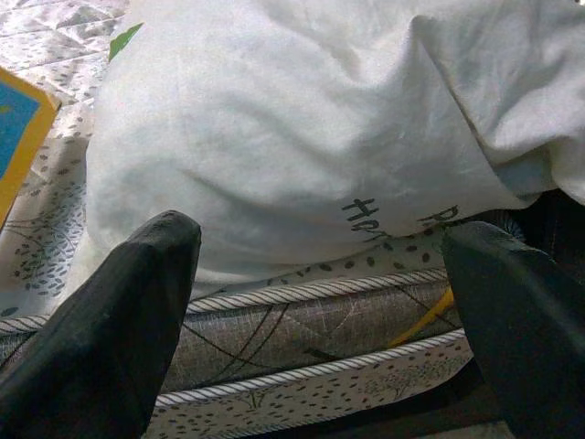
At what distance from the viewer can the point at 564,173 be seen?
19.7cm

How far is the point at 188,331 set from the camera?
9.47 inches

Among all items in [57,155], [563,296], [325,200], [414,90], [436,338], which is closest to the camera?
[563,296]

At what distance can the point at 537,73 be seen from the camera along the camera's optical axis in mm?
184

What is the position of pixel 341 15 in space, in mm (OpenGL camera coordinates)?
(26, 104, -194)

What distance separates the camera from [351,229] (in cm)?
22.1

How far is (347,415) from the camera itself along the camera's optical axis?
1.256ft

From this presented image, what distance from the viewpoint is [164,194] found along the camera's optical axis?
0.672ft

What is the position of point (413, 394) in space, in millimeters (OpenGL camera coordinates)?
(124, -184, -380)

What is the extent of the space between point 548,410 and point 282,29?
0.193 metres

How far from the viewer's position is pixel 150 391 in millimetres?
71

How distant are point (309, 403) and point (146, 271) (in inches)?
12.12

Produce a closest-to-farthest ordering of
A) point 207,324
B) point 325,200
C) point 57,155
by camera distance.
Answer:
point 325,200 < point 207,324 < point 57,155

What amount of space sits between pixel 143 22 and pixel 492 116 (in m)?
0.232

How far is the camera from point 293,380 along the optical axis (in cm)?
27.7

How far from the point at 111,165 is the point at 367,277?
17.8 centimetres

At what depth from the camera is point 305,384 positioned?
298 mm

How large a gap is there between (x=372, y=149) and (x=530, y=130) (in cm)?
8.1

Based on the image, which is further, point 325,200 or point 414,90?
point 325,200

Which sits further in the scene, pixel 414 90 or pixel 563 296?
pixel 414 90

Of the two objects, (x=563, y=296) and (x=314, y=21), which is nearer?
(x=563, y=296)

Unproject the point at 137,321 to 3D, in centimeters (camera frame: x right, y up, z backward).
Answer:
(-2.7, -1.8, -6.4)

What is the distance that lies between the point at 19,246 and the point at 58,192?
0.059m
